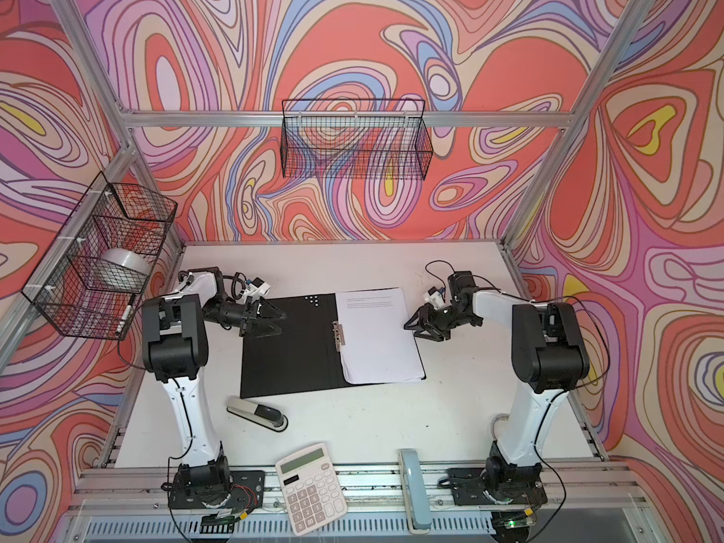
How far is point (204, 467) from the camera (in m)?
0.641
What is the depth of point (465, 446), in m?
0.812
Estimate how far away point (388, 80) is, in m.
0.888
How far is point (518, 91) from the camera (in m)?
0.905
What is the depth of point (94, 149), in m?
0.835
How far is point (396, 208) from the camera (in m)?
1.183
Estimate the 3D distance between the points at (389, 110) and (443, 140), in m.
0.189
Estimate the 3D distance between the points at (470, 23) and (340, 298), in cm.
76.6
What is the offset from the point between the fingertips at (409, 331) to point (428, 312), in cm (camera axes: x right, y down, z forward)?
2.8, -6.3, -8.5
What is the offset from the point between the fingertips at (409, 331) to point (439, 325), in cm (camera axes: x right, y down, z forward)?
5.5, -2.8, -9.2
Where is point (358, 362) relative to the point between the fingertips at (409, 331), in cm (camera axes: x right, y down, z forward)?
-15.2, 7.5, -5.7
